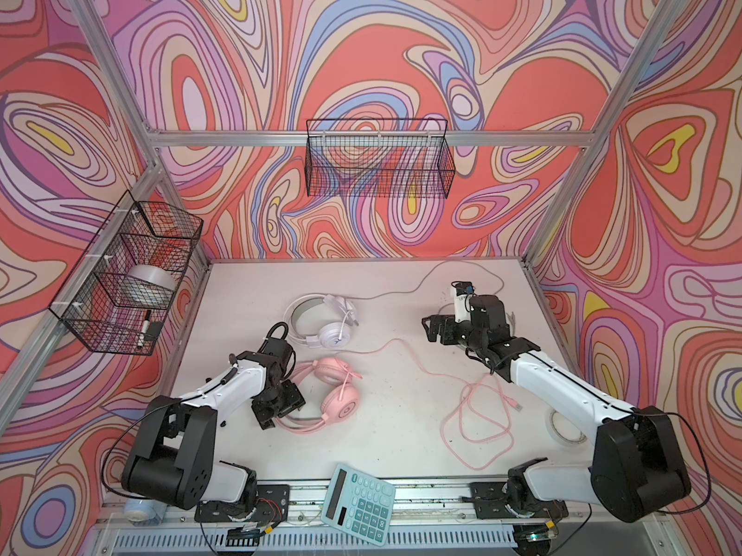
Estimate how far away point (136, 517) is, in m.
0.666
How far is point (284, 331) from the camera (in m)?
0.851
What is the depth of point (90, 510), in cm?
70.4
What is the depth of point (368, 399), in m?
0.913
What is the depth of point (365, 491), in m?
0.742
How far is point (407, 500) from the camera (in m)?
0.761
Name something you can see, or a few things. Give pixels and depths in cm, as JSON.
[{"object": "grey tape roll", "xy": [156, 287], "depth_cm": 71.5}, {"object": "teal calculator", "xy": [356, 502], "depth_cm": 72.7}]
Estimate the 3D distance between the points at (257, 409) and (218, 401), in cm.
31.6
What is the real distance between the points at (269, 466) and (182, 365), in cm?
37.9
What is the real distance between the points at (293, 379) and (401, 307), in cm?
42.5
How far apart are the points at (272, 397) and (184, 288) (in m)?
0.618
